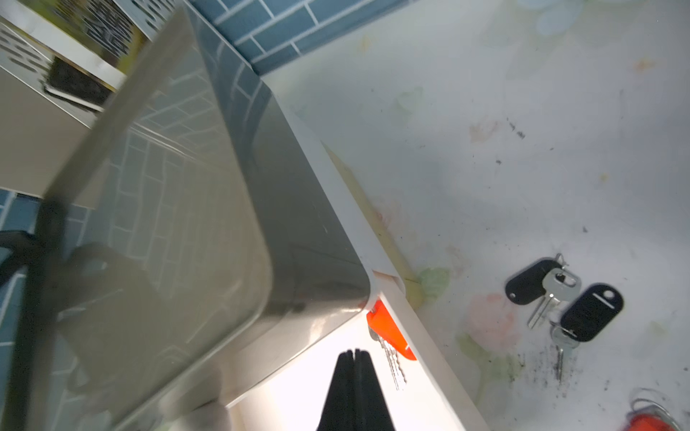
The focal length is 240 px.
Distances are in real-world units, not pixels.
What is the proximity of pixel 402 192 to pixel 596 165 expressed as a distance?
0.566ft

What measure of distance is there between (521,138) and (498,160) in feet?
0.094

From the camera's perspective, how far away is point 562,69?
9.58 inches

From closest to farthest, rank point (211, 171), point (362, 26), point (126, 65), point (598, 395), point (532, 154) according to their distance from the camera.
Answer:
point (211, 171) → point (598, 395) → point (532, 154) → point (126, 65) → point (362, 26)

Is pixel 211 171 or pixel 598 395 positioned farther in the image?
pixel 598 395

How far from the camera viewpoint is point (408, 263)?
267 mm

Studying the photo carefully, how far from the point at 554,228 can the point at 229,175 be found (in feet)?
0.864

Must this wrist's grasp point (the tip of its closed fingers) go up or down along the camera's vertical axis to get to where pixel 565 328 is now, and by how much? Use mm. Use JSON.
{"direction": "down", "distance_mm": 29}

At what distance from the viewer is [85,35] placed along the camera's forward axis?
0.862 feet

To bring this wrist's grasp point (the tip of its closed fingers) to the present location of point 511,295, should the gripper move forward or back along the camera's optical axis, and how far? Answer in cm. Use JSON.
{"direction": "forward", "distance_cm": 12.3}

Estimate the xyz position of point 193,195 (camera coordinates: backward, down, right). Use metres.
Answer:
(-0.085, -0.009, -0.054)

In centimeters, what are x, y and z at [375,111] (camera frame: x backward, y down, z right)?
(-33.6, -14.4, 3.9)

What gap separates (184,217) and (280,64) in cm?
51.1

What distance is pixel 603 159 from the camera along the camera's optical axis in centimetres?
21.3

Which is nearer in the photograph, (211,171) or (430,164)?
(211,171)

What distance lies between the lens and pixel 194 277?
0.075m

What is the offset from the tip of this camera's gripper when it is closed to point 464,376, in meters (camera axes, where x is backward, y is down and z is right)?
(-0.126, 0.080, 0.106)

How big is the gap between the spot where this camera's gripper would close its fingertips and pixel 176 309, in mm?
63

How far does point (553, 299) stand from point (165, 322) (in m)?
0.266

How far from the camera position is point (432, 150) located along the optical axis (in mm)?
285

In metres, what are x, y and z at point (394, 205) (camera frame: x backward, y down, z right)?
(-0.290, -0.018, 0.055)

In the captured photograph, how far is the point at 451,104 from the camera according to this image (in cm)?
28.7

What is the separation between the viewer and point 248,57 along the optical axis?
48.8cm

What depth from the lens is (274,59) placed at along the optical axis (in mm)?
490

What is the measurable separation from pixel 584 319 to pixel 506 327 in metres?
0.055

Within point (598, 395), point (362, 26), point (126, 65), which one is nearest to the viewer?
point (598, 395)

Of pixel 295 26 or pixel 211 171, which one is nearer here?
pixel 211 171
